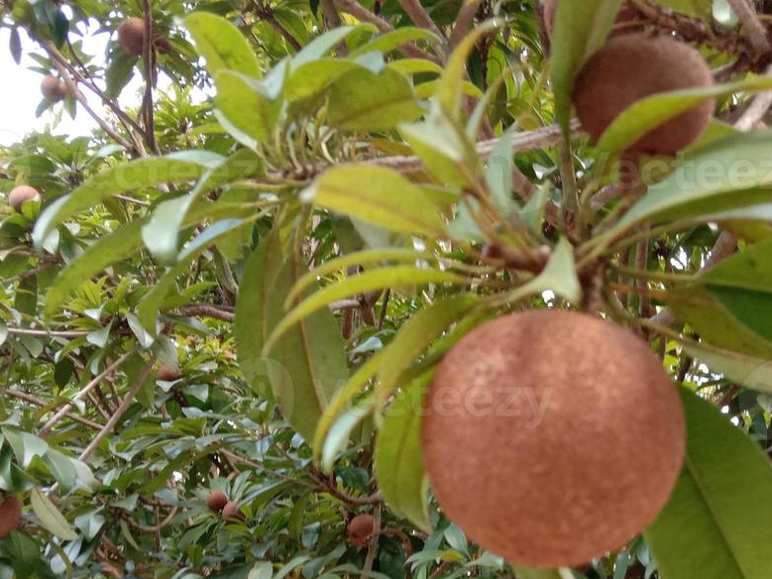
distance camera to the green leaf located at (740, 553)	31.1 cm
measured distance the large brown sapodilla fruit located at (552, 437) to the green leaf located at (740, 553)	8.8 cm
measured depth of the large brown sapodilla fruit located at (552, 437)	25.2 cm
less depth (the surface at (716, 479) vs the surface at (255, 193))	The surface at (716, 479)
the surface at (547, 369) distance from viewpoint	25.5 cm
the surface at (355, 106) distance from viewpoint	37.4 cm
